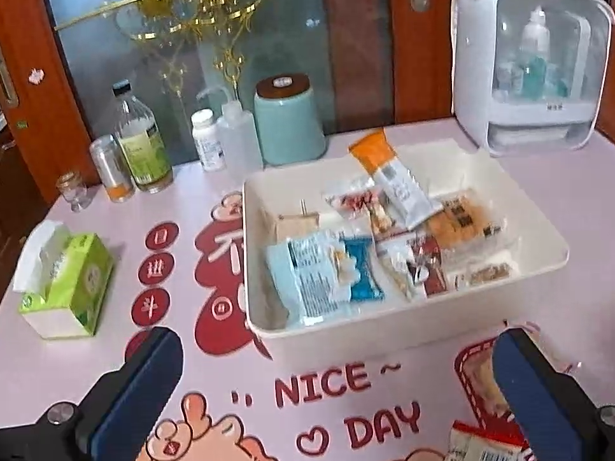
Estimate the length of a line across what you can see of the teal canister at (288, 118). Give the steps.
Physical size ≈ 10.0 cm
Edges: (256, 126), (317, 112)
Size in the image = √((317 - 256)² + (126 - 112)²) = 63 px
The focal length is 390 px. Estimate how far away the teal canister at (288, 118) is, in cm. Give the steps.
Depth = focal length · physical size / size in the image = 390 · 10.0 / 63 = 61.9 cm
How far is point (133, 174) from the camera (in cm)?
61.2
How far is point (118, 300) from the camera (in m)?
0.46
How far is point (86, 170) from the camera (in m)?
0.67
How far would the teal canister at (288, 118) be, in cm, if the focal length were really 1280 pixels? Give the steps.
Depth = focal length · physical size / size in the image = 1280 · 10.0 / 63 = 203.2 cm
